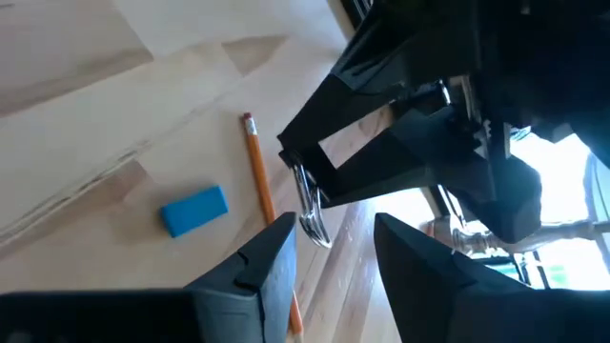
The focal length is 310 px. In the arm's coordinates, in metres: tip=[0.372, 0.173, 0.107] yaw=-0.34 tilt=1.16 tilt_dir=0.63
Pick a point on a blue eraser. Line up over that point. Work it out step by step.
Blue eraser: pixel (187, 213)
Going straight down, the gripper lands at: (169, 263)
Offset right in the picture ≈ 0.003 m
Offset up in the picture ≈ 0.029 m
Picture right, in the arm's axes = (cos(yaw), sin(yaw)) = (cos(-0.34), sin(-0.34)) = (0.943, -0.333)
Picture up, in the arm's axes = (-sin(yaw), cos(yaw)) = (0.333, 0.943)
Move = offset right * picture right + offset up * picture up = 0.003 * (0.943, -0.333) + 0.029 * (0.333, 0.943) = (0.012, 0.026) m
New position = tip + move = (0.372, 0.173) + (0.012, 0.026) = (0.384, 0.199) m
Length of the move = sqrt(0.012^2 + 0.026^2) = 0.029 m
Lined up before the move (within 0.02 m)? 0.029 >= 0.02, so no
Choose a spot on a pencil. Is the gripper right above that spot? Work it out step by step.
Pencil: pixel (249, 120)
Going straight down, the gripper lands at: (169, 263)
Offset right in the picture ≈ 0.040 m
Offset up in the picture ≈ 0.121 m
Picture right, in the arm's axes = (cos(yaw), sin(yaw)) = (cos(-0.34), sin(-0.34)) = (0.943, -0.333)
Picture up, in the arm's axes = (-sin(yaw), cos(yaw)) = (0.333, 0.943)
Move = offset right * picture right + offset up * picture up = 0.040 * (0.943, -0.333) + 0.121 * (0.333, 0.943) = (0.078, 0.101) m
New position = tip + move = (0.372, 0.173) + (0.078, 0.101) = (0.450, 0.274) m
Length of the move = sqrt(0.078^2 + 0.101^2) = 0.128 m
Lined up (within 0.02 m)? 0.128 >= 0.02, so no
